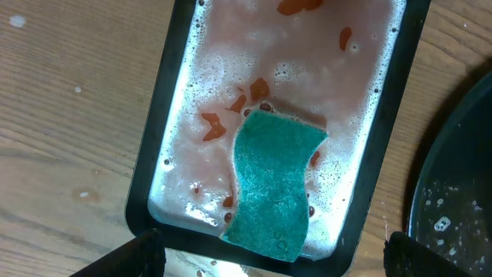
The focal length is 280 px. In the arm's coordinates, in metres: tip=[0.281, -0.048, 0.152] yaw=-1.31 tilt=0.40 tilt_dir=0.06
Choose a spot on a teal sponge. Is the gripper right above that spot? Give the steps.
Teal sponge: pixel (273, 185)
Going straight down, the gripper lands at: (260, 177)
Offset right in the picture ≈ 0.011 m
Offset up in the picture ≈ -0.006 m
Picture right, in the arm's axes = (cos(yaw), sin(yaw)) = (cos(-1.31), sin(-1.31)) = (0.258, -0.966)
Picture up, in the arm's axes = (-sin(yaw), cos(yaw)) = (0.966, 0.258)
Move = offset right × picture right + offset up × picture up = 0.011 × (0.258, -0.966) + (-0.006) × (0.966, 0.258) = (-0.003, -0.012) m
Target = tip + move = (0.281, -0.048) + (-0.003, -0.012) = (0.278, -0.060) m
Distance to move = √((-0.003)² + (-0.012)²) = 0.012 m
Lined up (within 0.02 m)? 0.012 < 0.02, so yes
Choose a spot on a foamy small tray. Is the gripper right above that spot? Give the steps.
Foamy small tray: pixel (378, 156)
Going straight down, the gripper lands at: (260, 177)
Offset right in the picture ≈ 0.103 m
Offset up in the picture ≈ 0.018 m
Picture right, in the arm's axes = (cos(yaw), sin(yaw)) = (cos(-1.31), sin(-1.31)) = (0.258, -0.966)
Picture up, in the arm's axes = (-sin(yaw), cos(yaw)) = (0.966, 0.258)
Move = offset right × picture right + offset up × picture up = 0.103 × (0.258, -0.966) + 0.018 × (0.966, 0.258) = (0.044, -0.095) m
Target = tip + move = (0.281, -0.048) + (0.044, -0.095) = (0.325, -0.143) m
Distance to move = √(0.044² + (-0.095)²) = 0.105 m
Lined up (within 0.02 m)? 0.105 ≥ 0.02, so no
